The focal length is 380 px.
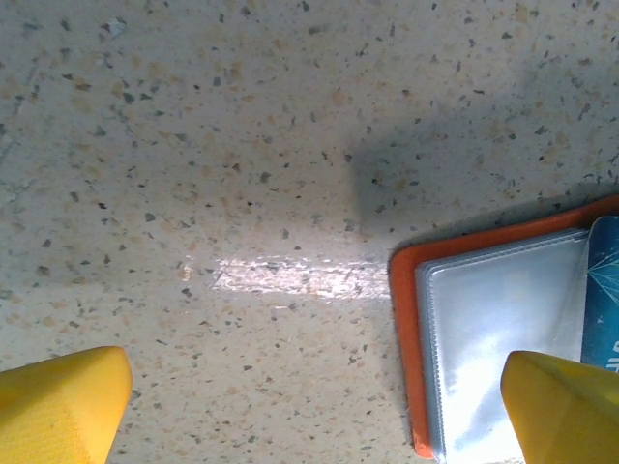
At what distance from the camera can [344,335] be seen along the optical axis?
0.132 meters

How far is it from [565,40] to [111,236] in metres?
0.139

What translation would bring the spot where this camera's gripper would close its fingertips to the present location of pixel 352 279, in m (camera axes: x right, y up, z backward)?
(0.013, 0.018, -0.030)

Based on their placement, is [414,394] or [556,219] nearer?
[556,219]

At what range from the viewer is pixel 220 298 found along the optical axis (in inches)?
4.73

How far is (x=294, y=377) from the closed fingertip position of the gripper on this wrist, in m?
0.047

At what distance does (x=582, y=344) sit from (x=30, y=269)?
0.183 meters

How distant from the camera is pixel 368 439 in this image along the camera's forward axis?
15.3cm

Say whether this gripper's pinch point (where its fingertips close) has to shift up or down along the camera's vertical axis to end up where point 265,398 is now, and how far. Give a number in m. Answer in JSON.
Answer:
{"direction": "down", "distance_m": 0.027}

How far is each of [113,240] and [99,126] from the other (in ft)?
0.106

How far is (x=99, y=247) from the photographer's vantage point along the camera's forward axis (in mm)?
109

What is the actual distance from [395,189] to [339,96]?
1.26 inches

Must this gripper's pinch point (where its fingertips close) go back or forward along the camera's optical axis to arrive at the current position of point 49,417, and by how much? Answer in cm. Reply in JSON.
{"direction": "back", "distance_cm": 2.8}

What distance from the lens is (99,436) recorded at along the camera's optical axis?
0.080m

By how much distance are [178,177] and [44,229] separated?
41 millimetres

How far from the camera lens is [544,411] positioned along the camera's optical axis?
0.079 meters

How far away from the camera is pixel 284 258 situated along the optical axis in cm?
11.8

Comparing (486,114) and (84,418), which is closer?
(84,418)

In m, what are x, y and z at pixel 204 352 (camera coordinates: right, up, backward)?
(-0.036, -0.041, -0.127)

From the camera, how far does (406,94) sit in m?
0.103

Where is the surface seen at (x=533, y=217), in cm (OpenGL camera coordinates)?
(7.3, 0.5, -12.2)

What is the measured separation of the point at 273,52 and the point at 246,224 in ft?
0.156

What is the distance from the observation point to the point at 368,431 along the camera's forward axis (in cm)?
15.1

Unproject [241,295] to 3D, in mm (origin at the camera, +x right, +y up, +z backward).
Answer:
(-22, -20, -121)

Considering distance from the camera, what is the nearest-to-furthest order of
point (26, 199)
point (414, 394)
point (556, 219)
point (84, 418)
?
point (84, 418)
point (26, 199)
point (556, 219)
point (414, 394)

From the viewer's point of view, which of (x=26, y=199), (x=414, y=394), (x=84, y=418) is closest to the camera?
(x=84, y=418)

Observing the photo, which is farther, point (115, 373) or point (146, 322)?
point (146, 322)
